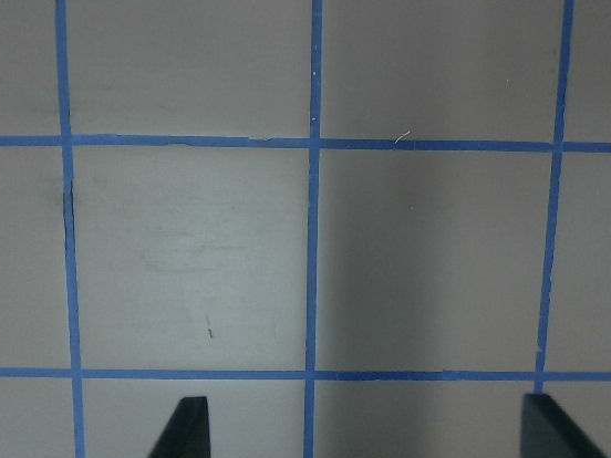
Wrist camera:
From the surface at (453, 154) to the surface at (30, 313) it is 17.9 inches.
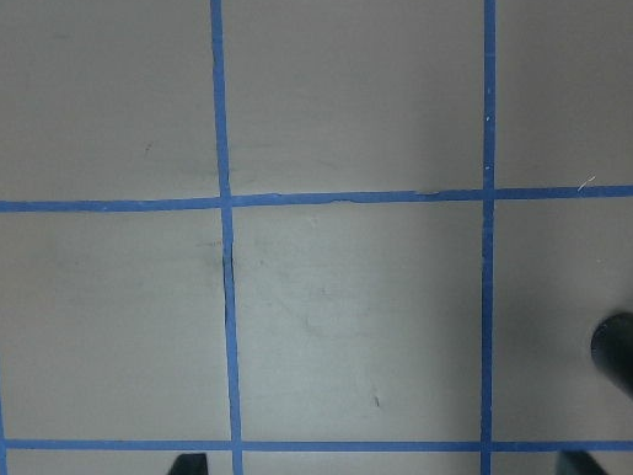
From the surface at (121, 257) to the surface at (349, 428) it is 10.7 inches.
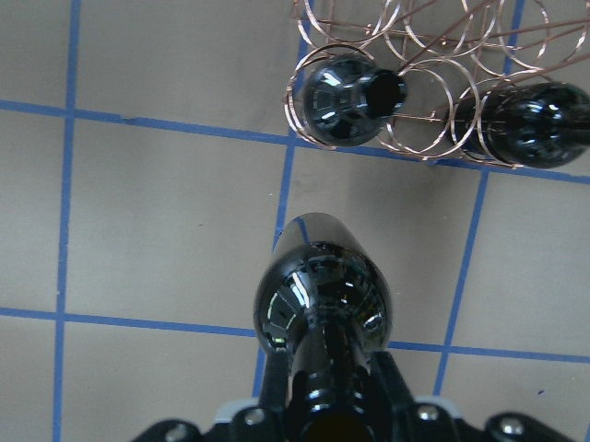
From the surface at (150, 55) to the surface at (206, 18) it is 2.8 inches.
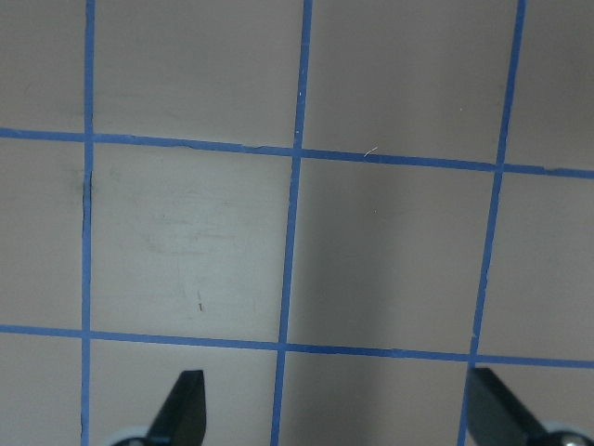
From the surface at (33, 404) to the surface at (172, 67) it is 17.7 inches.
